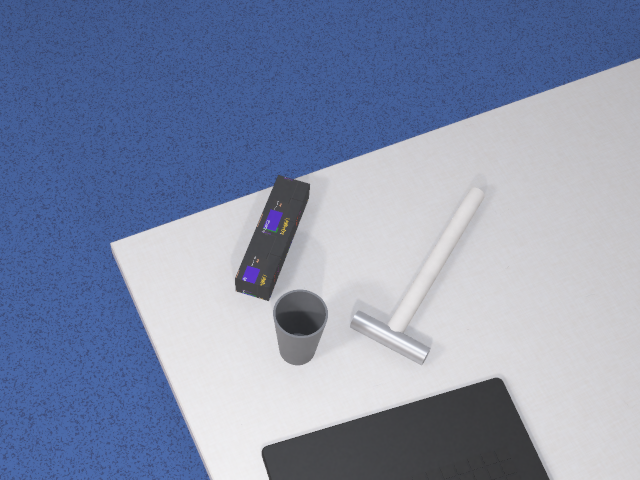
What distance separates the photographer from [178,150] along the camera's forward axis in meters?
2.66

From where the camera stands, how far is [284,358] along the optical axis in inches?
51.96

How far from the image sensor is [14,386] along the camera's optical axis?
2.26 meters

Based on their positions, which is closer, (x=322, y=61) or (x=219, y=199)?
(x=219, y=199)

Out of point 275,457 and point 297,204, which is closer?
point 275,457

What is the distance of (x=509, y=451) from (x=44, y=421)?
1291mm

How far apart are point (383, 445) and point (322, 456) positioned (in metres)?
0.08

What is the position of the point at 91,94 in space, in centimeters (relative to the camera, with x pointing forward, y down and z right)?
(274.3, -40.3, -63.3)

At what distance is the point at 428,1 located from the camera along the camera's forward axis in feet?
9.93

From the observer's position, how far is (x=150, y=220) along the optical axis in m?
2.53

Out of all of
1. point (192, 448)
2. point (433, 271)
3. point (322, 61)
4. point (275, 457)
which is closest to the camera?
point (275, 457)

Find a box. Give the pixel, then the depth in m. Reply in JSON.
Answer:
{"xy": [272, 238], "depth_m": 1.386}

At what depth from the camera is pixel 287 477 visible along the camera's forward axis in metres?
1.23

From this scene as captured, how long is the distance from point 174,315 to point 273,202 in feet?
0.71

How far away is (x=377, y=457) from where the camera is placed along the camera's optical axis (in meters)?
1.25

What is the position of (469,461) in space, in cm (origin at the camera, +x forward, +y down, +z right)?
(125.2, 28.0, 18.9)

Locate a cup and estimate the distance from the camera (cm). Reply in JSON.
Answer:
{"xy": [299, 321], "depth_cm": 132.4}

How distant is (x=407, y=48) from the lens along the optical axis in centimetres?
291.3

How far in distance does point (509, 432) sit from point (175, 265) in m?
0.51
